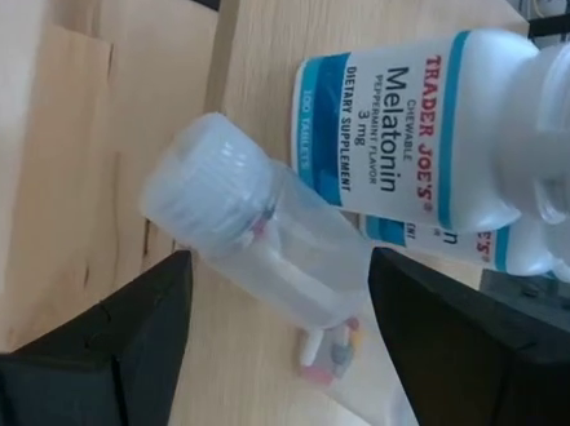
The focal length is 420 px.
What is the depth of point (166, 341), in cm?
8.2
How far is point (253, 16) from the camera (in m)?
0.13
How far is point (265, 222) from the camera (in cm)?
11.5
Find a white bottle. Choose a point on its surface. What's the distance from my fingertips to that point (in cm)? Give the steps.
Where the fingertips would meet: at (282, 268), depth ≈ 10.9 cm
White bottle: at (462, 131), depth ≈ 9.4 cm
Forward = object depth − fingertip depth = 9.4 − 10.9 = -1.5 cm
Right of the fingertips ≈ 3.9 cm
Down from the fingertips ≈ -3.3 cm
Straight-line distance = √(forward² + right² + down²) = √((-1.5)² + 3.9² + (-3.3)²) = 5.3 cm
